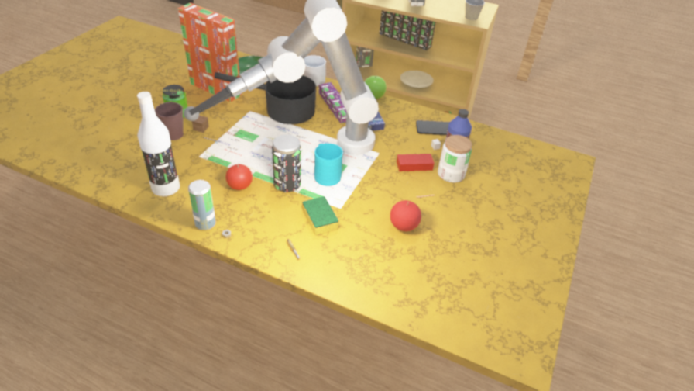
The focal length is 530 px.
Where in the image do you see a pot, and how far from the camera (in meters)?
(288, 91), 1.849 meters

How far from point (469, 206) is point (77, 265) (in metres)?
1.607

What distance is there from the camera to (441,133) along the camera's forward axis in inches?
68.73

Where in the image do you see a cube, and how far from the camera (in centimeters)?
[200, 124], 166.9 centimeters

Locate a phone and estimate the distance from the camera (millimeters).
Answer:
(432,127), 1767 millimeters

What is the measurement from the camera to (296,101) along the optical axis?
168.8 centimetres

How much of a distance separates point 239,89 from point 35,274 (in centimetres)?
130.4

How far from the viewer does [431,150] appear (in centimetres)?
168.6

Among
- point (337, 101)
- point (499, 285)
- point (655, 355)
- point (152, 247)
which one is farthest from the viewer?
point (152, 247)

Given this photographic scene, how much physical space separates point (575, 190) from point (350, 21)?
5.423 feet

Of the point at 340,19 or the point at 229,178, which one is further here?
the point at 229,178

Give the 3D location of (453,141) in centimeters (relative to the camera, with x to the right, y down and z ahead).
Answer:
(30.7, -15.5, 152.2)

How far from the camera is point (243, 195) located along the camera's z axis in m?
1.484

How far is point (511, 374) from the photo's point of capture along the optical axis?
112.3 centimetres

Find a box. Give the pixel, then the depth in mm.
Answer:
(333, 101), 1800 mm

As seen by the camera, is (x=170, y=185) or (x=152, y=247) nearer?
(x=170, y=185)

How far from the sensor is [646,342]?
6.651 ft

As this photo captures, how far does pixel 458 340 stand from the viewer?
117.8cm

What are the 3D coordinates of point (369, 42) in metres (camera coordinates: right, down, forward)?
(0.120, -0.803, 2.767)

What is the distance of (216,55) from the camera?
1.732 metres

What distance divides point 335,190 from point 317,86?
570 mm
